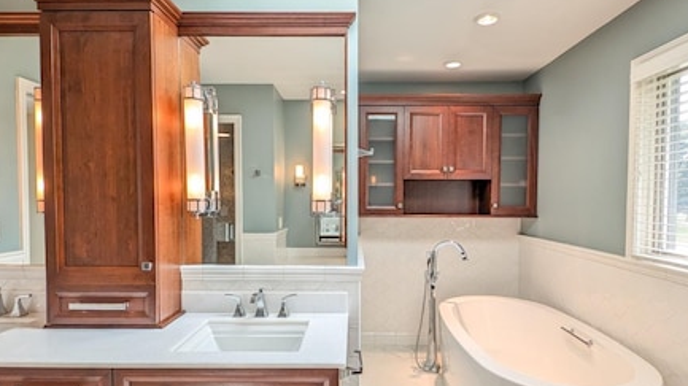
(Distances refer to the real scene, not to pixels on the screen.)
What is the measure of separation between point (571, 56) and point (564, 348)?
2064mm

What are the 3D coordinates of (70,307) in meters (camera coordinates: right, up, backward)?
(-1.17, -0.49, -1.80)

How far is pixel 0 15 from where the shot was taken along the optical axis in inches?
82.6

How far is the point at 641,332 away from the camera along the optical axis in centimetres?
221

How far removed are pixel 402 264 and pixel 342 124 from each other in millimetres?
2075

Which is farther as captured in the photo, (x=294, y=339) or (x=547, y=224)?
(x=547, y=224)

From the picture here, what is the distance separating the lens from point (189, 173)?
6.60 ft

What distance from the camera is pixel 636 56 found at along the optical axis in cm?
237

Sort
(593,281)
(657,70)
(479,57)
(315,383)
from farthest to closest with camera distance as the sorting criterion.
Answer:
(479,57), (593,281), (657,70), (315,383)

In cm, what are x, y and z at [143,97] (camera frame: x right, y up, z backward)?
(-84, 40, -180)

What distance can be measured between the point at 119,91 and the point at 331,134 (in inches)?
36.8

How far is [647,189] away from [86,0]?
288 centimetres

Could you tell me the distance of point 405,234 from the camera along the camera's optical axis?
3.84 meters

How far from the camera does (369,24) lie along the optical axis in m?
2.66

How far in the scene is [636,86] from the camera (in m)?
2.36

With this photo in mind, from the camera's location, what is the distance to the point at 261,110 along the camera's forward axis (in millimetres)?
2165

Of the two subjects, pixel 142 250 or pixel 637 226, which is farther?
pixel 637 226

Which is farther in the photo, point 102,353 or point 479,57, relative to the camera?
point 479,57

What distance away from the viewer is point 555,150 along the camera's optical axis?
3327 millimetres

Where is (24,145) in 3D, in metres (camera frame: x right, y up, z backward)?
(-1.57, 0.23, -2.10)

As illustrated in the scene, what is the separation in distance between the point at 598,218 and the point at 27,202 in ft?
10.7

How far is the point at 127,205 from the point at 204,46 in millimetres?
861

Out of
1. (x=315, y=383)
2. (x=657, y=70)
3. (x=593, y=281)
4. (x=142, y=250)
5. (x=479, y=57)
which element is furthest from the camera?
(x=479, y=57)
